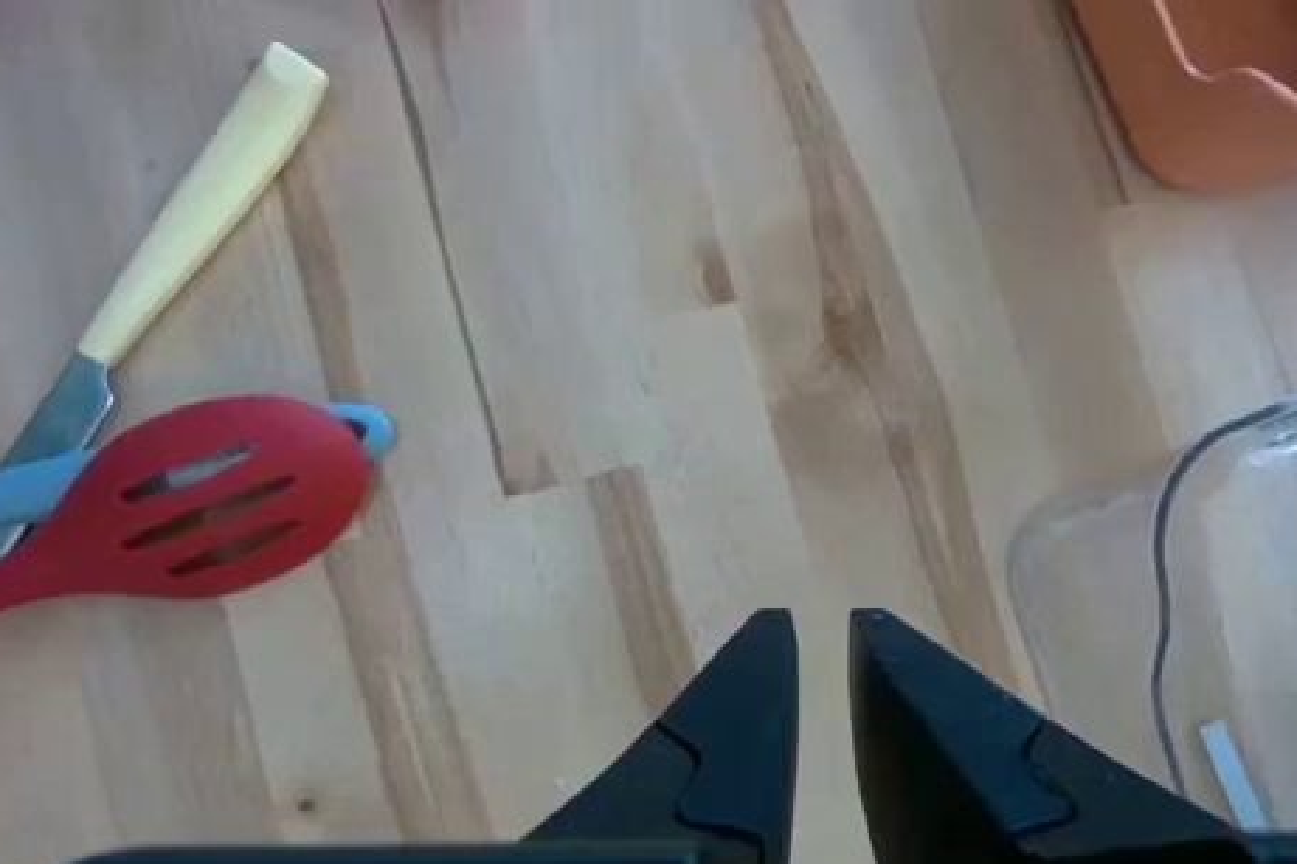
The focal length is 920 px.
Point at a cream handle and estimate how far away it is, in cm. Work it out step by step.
Position in the image: (260, 130)
Opposite edges: (104, 365), (305, 63)
Apparent size = √((305 − 104)² + (365 − 63)²) = 363 px
Real size ≈ 10.8 cm
Distance = focal length × real size / apparent size = 920 × 10.8 / 363 = 27.4 cm
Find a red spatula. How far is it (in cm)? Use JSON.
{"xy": [215, 496], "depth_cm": 25.3}
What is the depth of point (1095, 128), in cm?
32.3
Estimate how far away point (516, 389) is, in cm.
28.9
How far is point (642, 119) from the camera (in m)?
0.303
